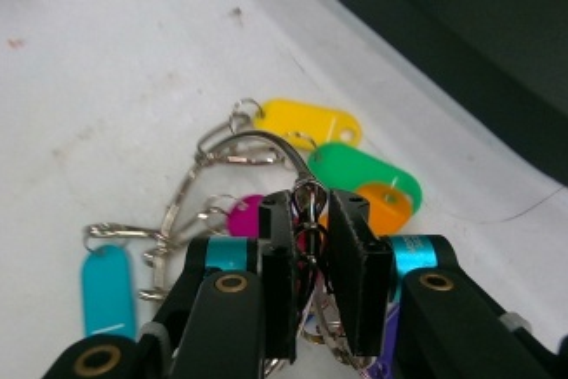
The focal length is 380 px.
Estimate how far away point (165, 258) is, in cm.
16.0
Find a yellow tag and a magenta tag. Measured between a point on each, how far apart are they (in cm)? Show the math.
Yellow tag: at (303, 122), depth ≈ 17.0 cm
Magenta tag: at (244, 212), depth ≈ 15.0 cm
Difference across the image ≈ 4.8 cm
Depth difference = 17.0 - 15.0 = 2.0 cm
Distance = √(difference across the image² + depth difference²) = √(4.8² + 2.0²) = 5.2 cm
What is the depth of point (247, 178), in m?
0.17
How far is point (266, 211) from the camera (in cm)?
10.1
